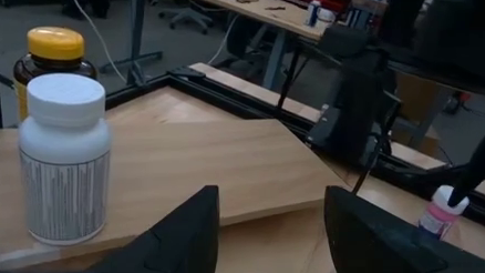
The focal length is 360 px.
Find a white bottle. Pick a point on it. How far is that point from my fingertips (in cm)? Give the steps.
Where the fingertips would meet: pixel (277, 204), depth ≈ 11.0 cm
White bottle: pixel (65, 134), depth ≈ 24.9 cm
Forward = object depth - fingertip depth = 24.9 - 11.0 = 13.9 cm
Right of the fingertips ≈ -13.4 cm
Down from the fingertips ≈ -2.4 cm
Total distance = √(forward² + right² + down²) = √(13.9² + (-13.4)² + (-2.4)²) = 19.5 cm
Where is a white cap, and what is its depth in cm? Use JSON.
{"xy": [65, 94], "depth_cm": 24.5}
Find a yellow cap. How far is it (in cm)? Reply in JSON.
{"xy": [55, 43], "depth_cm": 31.1}
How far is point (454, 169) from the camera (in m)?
0.560
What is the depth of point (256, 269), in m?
0.382
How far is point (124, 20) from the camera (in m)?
3.513
